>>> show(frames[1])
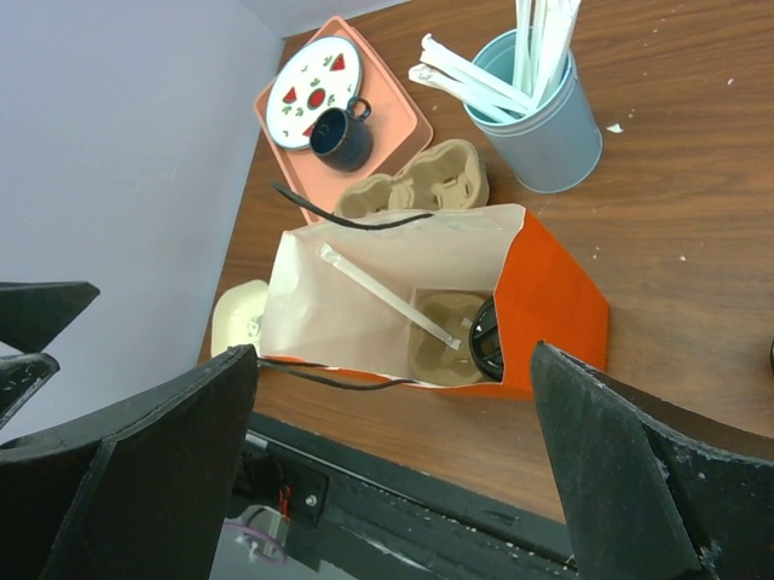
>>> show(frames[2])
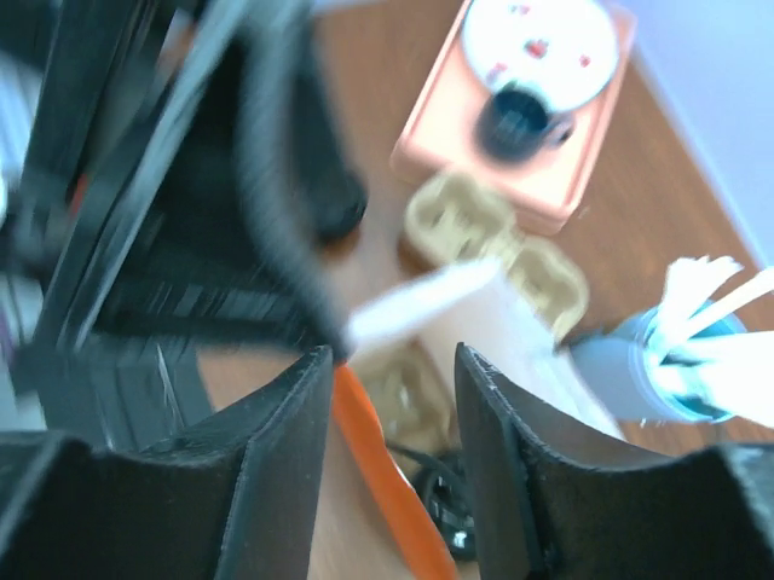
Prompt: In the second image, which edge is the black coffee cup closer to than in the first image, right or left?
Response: Right

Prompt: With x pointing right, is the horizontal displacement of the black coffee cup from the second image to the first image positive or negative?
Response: Negative

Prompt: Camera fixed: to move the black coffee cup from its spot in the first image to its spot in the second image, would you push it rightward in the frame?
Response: Yes

